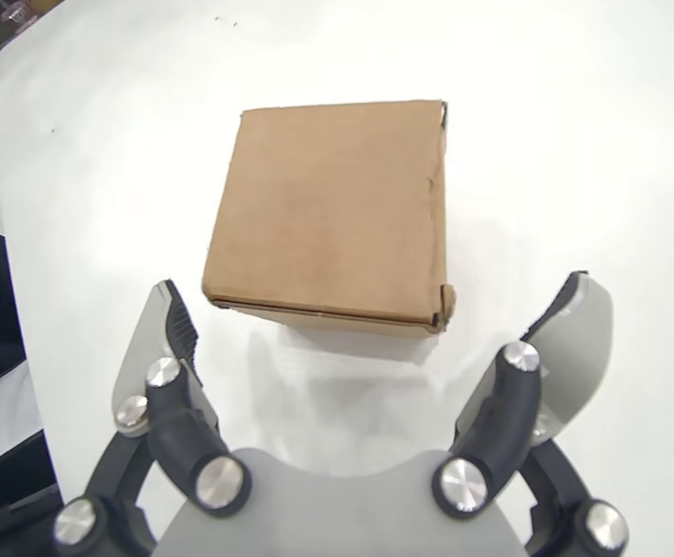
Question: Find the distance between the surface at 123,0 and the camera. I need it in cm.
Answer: Depth: 31.8 cm.

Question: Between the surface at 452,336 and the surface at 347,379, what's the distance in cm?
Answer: Around 6.2 cm.

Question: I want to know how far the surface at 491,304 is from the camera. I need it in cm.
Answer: That's 17.1 cm.

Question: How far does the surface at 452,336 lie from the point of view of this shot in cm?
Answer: 17.2 cm, roughly.

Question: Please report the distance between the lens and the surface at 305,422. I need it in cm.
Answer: About 17.9 cm from the camera.

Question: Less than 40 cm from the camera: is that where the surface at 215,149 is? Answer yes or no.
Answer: Yes.

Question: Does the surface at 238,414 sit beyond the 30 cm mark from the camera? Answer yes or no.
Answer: No.

